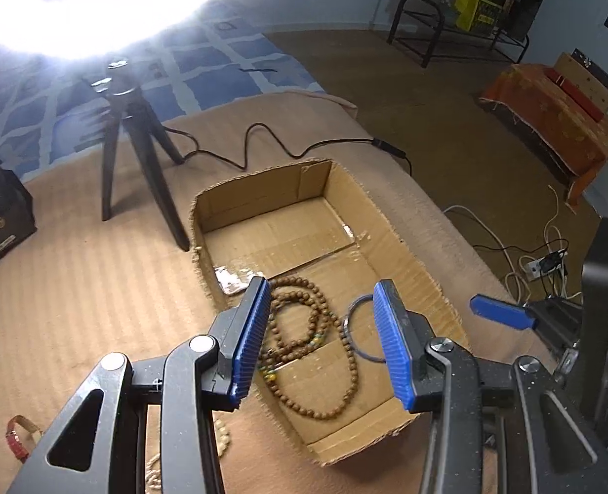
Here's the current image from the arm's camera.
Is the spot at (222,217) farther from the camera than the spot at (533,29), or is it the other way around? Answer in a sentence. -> From the camera's viewpoint, the farther of the spot at (222,217) and the spot at (533,29) is the spot at (533,29).
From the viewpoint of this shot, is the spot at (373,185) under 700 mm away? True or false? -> true
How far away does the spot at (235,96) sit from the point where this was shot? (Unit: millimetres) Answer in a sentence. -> The spot at (235,96) has a depth from the camera of 481 mm.
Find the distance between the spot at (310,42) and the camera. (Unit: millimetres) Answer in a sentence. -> Measured from the camera, the spot at (310,42) is 1350 mm away.
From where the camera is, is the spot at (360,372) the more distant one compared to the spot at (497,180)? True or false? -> false
